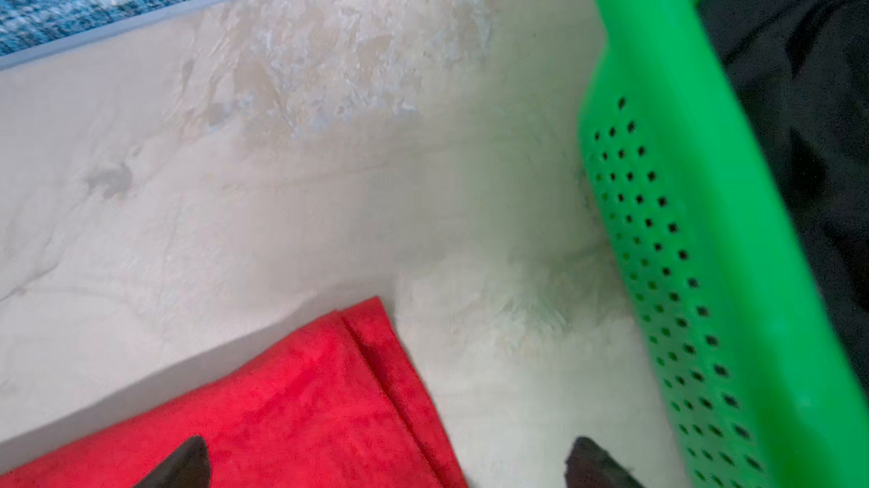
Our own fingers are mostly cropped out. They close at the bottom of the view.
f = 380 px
Question: Does the black t-shirt at x=837, y=154 lie left or right of the jaws?
Answer: right

Question: Please estimate how far the black t-shirt at x=837, y=154 lies ahead of the gripper tips along its pointing axis. Use inches. Just the number.
Answer: 1.6

